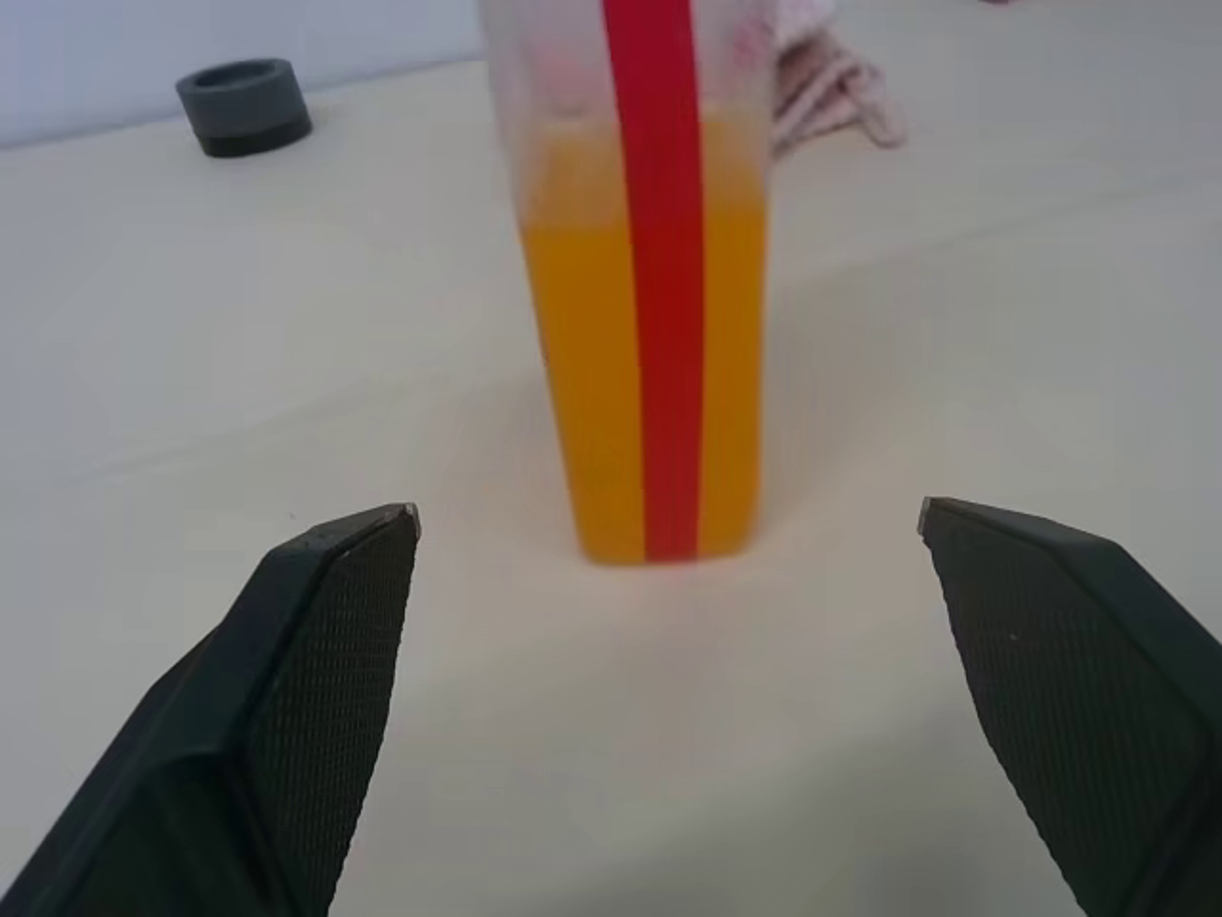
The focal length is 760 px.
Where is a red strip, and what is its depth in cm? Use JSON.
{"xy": [652, 39], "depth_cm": 10.6}
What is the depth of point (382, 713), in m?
0.088
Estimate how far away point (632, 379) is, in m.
0.137
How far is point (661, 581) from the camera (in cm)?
16.2
